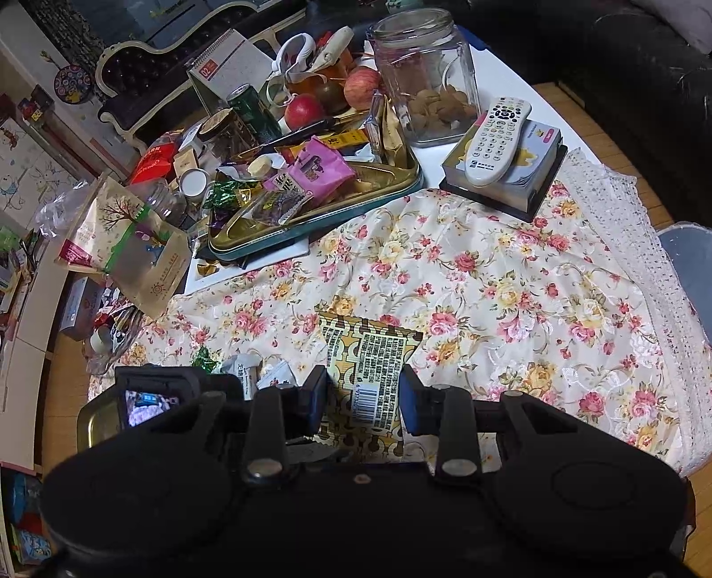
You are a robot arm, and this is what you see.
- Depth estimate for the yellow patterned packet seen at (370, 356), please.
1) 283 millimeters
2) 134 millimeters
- 2)
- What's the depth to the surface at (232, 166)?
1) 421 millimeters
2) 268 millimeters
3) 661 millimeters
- 1)
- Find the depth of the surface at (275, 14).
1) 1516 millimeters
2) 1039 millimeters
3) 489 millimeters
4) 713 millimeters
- 1)
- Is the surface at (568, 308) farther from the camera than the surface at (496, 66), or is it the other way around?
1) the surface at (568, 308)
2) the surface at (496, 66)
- 2)
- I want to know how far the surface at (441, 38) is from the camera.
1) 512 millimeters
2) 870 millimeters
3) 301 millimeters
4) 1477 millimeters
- 3)
